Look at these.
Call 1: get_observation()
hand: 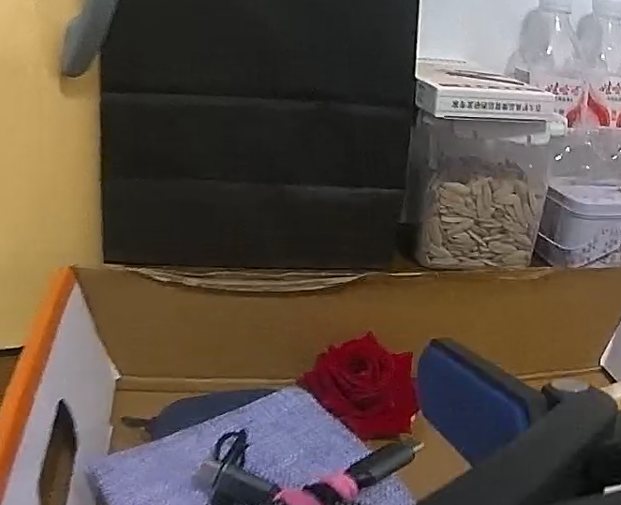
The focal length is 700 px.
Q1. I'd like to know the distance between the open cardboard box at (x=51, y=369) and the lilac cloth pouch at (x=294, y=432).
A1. They're about 9.9 centimetres apart.

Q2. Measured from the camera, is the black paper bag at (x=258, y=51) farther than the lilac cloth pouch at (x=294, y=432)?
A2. Yes.

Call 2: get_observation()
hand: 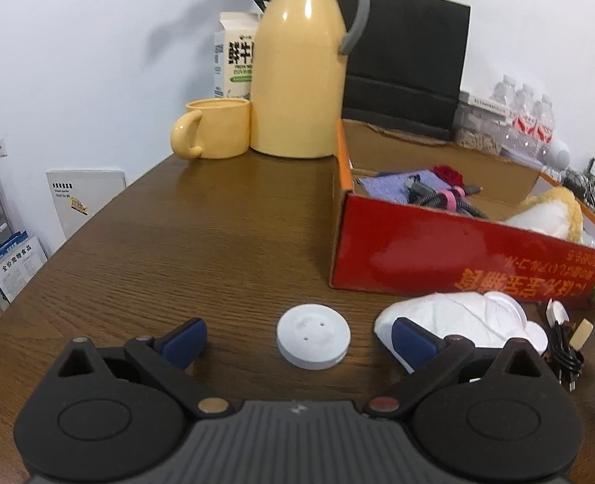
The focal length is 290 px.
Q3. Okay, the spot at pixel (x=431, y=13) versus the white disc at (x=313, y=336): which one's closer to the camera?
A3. That's the white disc at (x=313, y=336).

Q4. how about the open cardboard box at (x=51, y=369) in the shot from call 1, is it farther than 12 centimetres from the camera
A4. Yes.

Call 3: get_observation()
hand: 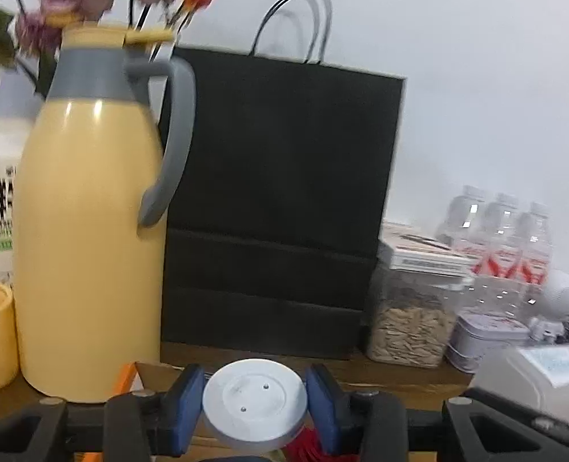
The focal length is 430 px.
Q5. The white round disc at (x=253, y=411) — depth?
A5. That's 12.7 centimetres.

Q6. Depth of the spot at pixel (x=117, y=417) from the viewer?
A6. Close to 8.1 centimetres.

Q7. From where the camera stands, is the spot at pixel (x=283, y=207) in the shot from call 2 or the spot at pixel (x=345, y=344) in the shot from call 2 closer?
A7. The spot at pixel (x=345, y=344) in the shot from call 2, I think.

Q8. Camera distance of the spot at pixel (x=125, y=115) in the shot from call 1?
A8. Its depth is about 48.1 centimetres.

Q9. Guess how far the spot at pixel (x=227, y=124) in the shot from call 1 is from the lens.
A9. It's 49.4 centimetres away.

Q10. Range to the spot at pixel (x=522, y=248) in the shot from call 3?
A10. Depth: 56.7 centimetres.

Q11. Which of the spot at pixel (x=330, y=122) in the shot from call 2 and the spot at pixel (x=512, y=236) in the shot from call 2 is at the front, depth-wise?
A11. The spot at pixel (x=512, y=236) in the shot from call 2 is closer.

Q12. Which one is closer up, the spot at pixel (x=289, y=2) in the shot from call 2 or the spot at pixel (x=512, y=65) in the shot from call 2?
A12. Going with the spot at pixel (x=289, y=2) in the shot from call 2.

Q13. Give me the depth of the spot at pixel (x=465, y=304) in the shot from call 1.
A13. Looks like 37.0 centimetres.

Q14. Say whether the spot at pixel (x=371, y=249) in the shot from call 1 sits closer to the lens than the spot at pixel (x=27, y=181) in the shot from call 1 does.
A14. No.

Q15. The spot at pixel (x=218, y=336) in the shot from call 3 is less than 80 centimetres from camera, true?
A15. Yes.

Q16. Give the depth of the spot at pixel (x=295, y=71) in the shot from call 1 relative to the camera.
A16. That's 48.8 centimetres.

